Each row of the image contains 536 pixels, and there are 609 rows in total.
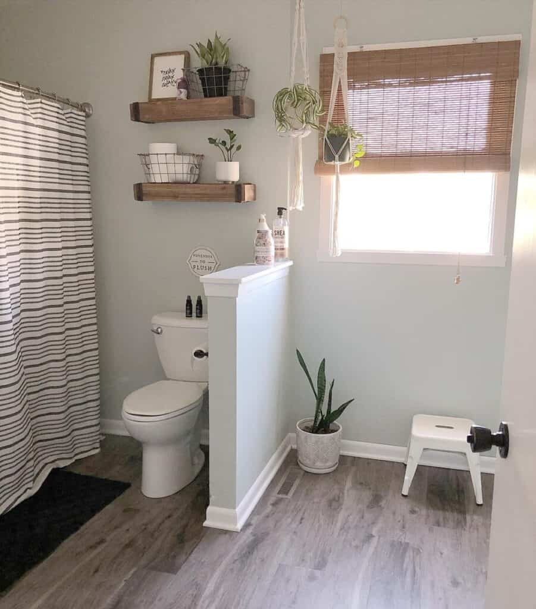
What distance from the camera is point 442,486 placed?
2801 mm

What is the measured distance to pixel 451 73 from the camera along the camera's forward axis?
8.71 ft

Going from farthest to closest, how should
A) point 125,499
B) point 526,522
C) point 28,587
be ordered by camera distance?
point 125,499
point 28,587
point 526,522

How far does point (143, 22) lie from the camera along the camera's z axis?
3.01 metres

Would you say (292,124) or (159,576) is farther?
(292,124)

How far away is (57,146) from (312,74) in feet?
4.37

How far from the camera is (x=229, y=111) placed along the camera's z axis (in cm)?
281

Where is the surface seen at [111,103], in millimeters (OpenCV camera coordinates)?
(-862, -1109, 3131)

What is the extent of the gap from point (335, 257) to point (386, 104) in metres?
0.79

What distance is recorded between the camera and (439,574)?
2.14 m

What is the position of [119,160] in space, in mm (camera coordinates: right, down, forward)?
(-827, -802, 3174)

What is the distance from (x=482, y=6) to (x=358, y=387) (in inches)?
76.6

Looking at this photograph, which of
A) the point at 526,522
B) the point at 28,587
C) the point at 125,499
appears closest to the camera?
the point at 526,522

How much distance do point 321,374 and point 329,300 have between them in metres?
0.41

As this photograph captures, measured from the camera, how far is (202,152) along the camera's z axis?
120 inches

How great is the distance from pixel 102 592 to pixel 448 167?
7.63 ft

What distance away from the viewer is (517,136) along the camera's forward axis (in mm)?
2627

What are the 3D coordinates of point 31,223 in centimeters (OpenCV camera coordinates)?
(-112, -38, 269)

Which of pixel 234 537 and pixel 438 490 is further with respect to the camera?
pixel 438 490

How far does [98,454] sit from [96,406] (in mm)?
262

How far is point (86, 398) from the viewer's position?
10.3 ft

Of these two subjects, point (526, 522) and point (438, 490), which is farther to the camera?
point (438, 490)

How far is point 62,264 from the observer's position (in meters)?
2.91
